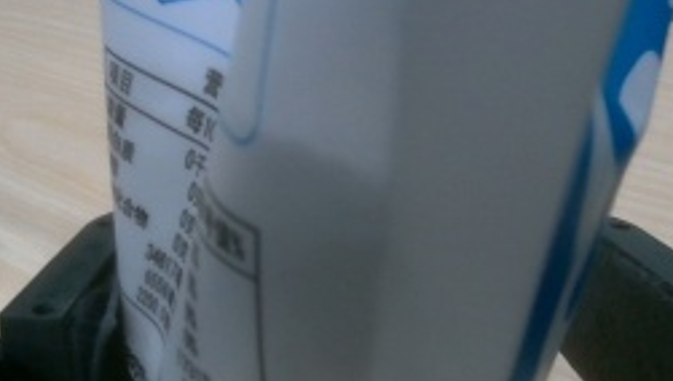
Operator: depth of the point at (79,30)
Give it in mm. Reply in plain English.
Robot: The estimated depth of the point at (79,30) from the camera is 356 millimetres.
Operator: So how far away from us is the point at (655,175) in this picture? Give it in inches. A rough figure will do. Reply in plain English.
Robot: Along the camera's viewing axis, the point at (655,175) is 10 inches out.
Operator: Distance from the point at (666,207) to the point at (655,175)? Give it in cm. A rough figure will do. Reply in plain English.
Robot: From the point at (655,175) to the point at (666,207) it is 2 centimetres.
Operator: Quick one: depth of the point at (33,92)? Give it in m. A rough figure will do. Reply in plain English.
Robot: The point at (33,92) appears at a camera distance of 0.29 metres.
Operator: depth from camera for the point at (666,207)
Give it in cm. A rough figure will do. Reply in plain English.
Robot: The camera is separated from the point at (666,207) by 23 centimetres.
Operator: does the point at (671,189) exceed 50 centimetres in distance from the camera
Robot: No.
